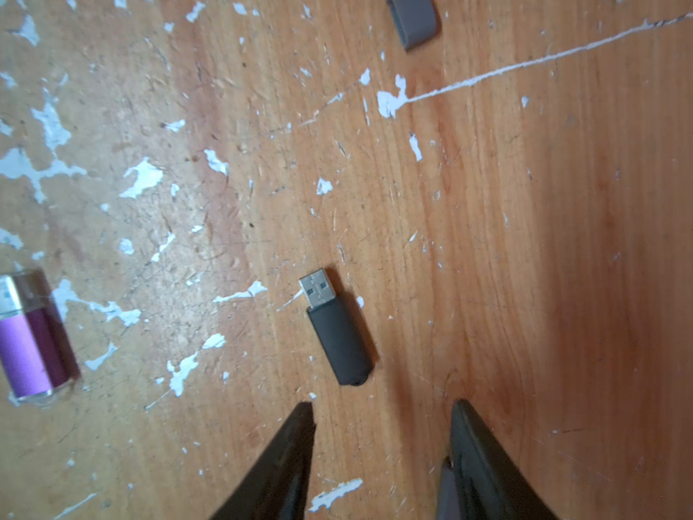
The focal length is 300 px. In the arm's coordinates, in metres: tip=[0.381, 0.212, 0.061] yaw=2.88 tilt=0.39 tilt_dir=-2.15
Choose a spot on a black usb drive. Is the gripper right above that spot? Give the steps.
Black usb drive: pixel (349, 359)
Where the gripper would land: (374, 358)
Gap right in the image ~ -0.012 m
Gap up in the image ~ 0.001 m
Image right, in the arm's axes = (cos(yaw), sin(yaw)) = (cos(2.88), sin(2.88)) = (-0.966, 0.259)
Image up, in the arm's axes = (-sin(yaw), cos(yaw)) = (-0.259, -0.966)
Move = gap right * image right + gap up * image up = -0.012 * (-0.966, 0.259) + 0.001 * (-0.259, -0.966) = (0.011, -0.004) m
Goal = tip + move = (0.381, 0.212) + (0.011, -0.004) = (0.392, 0.208) m
Distance to move = sqrt(0.011**2 + (-0.004)**2) = 0.012 m
Lined up (within 0.02 m)? 0.012 < 0.02, so yes
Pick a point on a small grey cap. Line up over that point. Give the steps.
Small grey cap: pixel (411, 11)
Where the gripper would land: (374, 358)
Gap right in the image ~ 0.015 m
Gap up in the image ~ 0.139 m
Image right, in the arm's axes = (cos(yaw), sin(yaw)) = (cos(2.88), sin(2.88)) = (-0.966, 0.259)
Image up, in the arm's axes = (-sin(yaw), cos(yaw)) = (-0.259, -0.966)
Move = gap right * image right + gap up * image up = 0.015 * (-0.966, 0.259) + 0.139 * (-0.259, -0.966) = (-0.050, -0.130) m
Goal = tip + move = (0.381, 0.212) + (-0.050, -0.130) = (0.331, 0.082) m
Distance to move = sqrt((-0.050)**2 + (-0.130)**2) = 0.139 m
Lined up before the move (within 0.02 m)? 0.139 >= 0.02, so no
